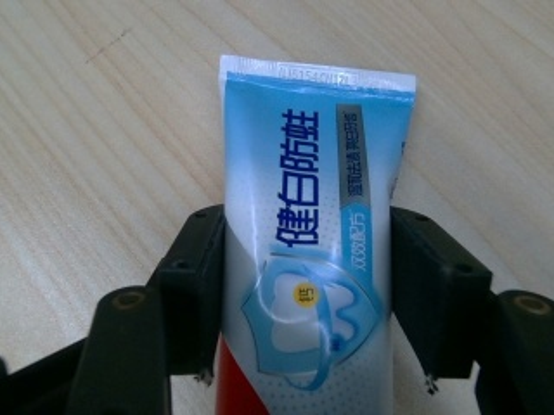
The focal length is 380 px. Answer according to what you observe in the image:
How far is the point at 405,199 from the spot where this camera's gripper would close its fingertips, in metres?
0.036

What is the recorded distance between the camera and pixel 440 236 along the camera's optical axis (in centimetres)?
8.0

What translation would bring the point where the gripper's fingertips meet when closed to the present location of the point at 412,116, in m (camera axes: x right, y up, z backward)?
(0.038, 0.037, -0.013)

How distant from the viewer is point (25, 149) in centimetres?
12.0

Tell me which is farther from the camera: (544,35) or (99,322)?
(544,35)

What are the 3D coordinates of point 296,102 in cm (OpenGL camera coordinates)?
(0.6, 3.2, -11.5)

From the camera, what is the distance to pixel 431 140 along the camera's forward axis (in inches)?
4.86

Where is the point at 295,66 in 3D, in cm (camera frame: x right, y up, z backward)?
(0.6, 4.7, -12.4)

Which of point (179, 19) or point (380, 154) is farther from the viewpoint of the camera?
point (179, 19)

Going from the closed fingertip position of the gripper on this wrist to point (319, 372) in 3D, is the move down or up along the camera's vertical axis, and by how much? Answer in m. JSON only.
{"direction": "down", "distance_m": 0.026}

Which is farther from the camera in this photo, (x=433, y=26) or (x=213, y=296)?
(x=433, y=26)

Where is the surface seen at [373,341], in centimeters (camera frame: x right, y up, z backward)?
(2.0, -2.7, -7.7)

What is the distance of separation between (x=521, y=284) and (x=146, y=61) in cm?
14.0

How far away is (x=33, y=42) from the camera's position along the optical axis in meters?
0.129

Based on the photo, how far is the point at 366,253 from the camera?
0.082m

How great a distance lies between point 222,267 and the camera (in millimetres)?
82

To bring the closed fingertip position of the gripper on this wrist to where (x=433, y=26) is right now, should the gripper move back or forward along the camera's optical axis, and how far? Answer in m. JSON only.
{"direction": "forward", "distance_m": 0.020}

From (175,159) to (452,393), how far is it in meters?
0.106

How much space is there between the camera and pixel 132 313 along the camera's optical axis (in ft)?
0.203

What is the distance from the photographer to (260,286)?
0.078m

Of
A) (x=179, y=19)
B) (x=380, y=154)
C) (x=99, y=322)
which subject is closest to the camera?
(x=99, y=322)

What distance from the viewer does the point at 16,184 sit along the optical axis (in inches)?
4.64

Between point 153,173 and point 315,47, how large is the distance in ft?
0.230

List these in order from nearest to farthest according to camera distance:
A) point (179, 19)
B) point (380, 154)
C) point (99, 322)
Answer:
point (99, 322) < point (380, 154) < point (179, 19)

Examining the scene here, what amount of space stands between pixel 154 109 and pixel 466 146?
10.3cm

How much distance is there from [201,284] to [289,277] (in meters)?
0.018

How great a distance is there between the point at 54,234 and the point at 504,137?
14.7 centimetres
